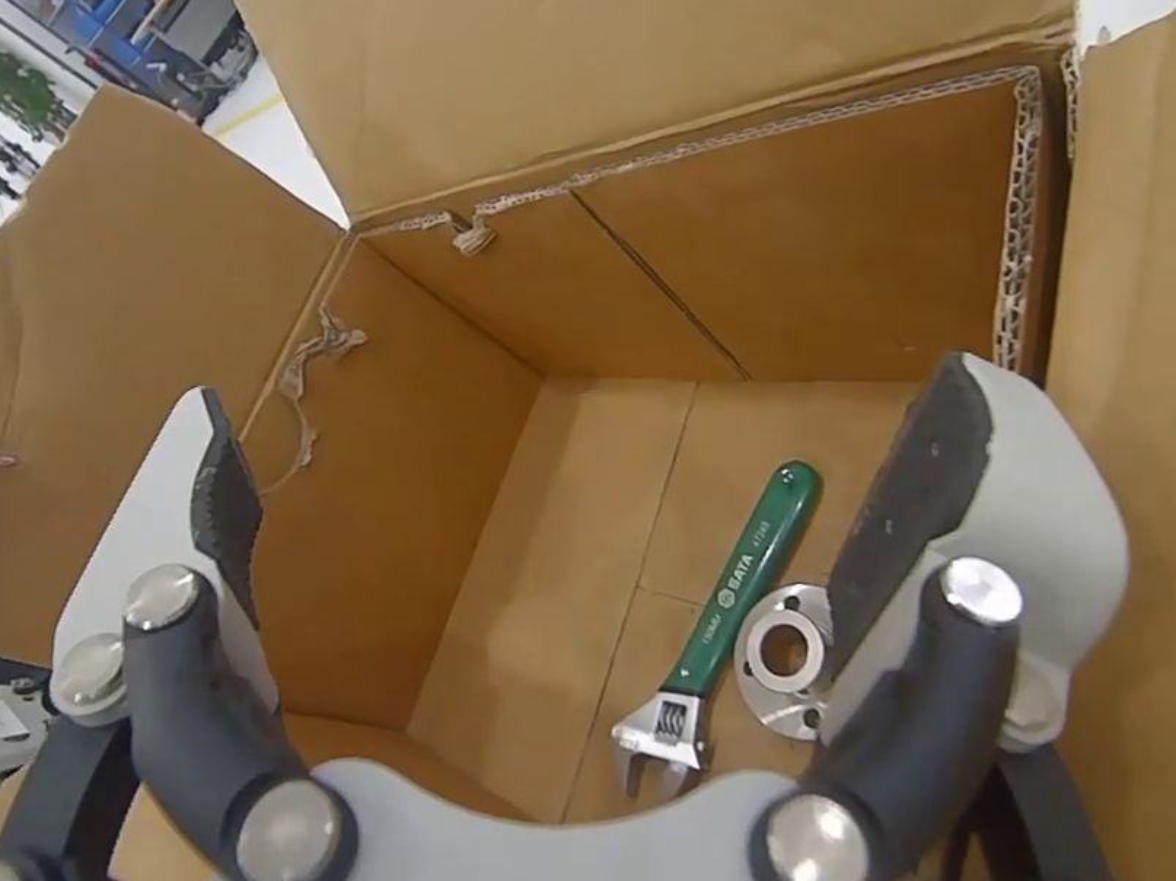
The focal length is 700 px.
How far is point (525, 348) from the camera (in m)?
0.402
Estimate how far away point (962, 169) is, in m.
0.179
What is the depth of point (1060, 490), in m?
0.081
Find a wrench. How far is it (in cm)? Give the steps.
Position in the image: (738, 594)
Edges: (631, 792), (821, 489)
Size in the image = sqrt((821 - 631)^2 + (792 - 489)^2) = 358 px
Physical size: about 14.8 cm
Depth = focal length * physical size / size in the image = 700 * 14.8 / 358 = 28.9 cm
